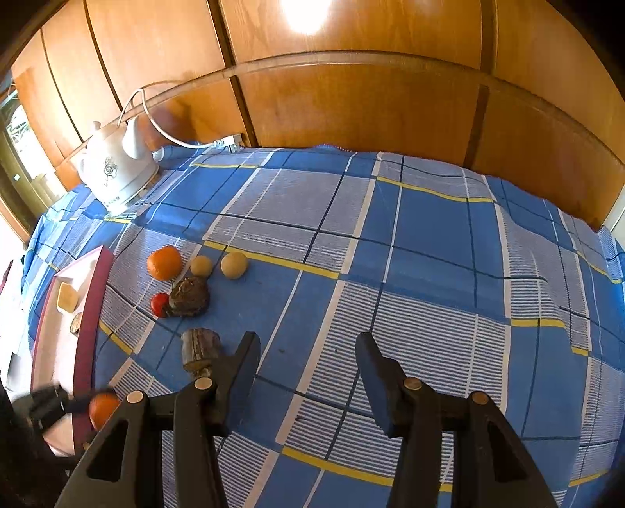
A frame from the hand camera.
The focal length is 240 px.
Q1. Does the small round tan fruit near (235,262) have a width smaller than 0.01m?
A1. nope

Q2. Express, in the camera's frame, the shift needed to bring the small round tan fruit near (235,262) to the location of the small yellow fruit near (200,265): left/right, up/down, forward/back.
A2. left by 0.040m, down by 0.003m, forward by 0.005m

